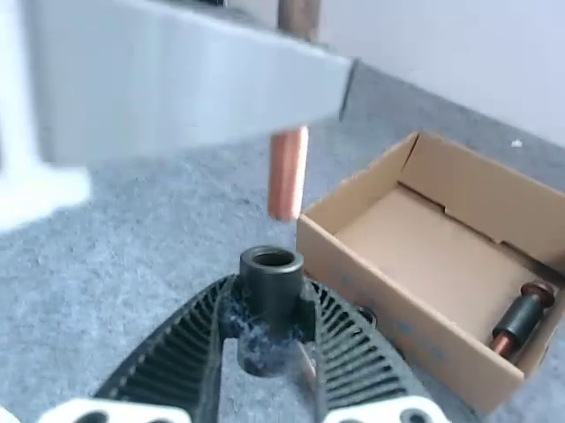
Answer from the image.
<question>In this picture, how far from the camera is point <84, 314>?</question>
<answer>The distance from the camera to point <84, 314> comes out to 267 millimeters.</answer>
<question>From the camera, how far is point <442, 334>?</question>
<answer>Point <442, 334> appears at a camera distance of 213 millimeters.</answer>
<question>how much deeper in the frame is point <417, 141> than point <199, 332></question>
<answer>From the camera, point <417, 141> is more distant than point <199, 332> by 241 millimeters.</answer>
